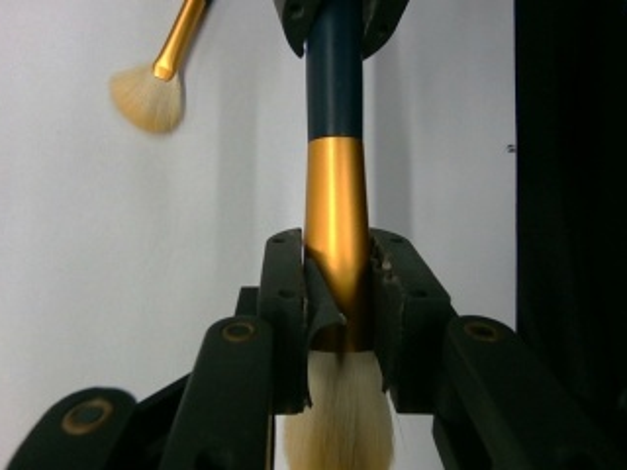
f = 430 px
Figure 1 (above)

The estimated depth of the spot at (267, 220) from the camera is 168 millimetres.
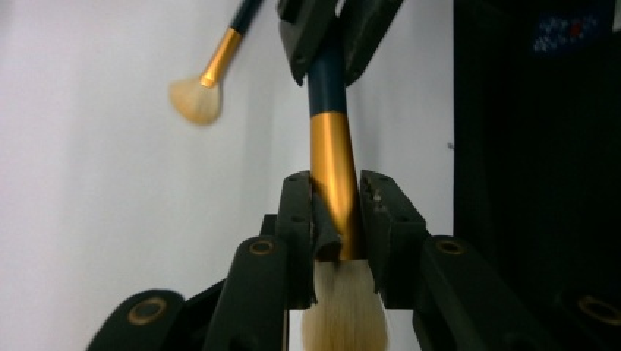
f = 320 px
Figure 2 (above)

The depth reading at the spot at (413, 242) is 75 millimetres.
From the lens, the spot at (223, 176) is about 177 millimetres away.
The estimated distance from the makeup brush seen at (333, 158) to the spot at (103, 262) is 155 millimetres.
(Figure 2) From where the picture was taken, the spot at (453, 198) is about 172 millimetres away.
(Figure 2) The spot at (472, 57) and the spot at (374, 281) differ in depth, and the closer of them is the spot at (374, 281).
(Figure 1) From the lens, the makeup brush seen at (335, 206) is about 94 millimetres away.
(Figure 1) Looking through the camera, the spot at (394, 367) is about 80 millimetres away.
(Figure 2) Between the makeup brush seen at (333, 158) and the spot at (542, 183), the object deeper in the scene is the spot at (542, 183).
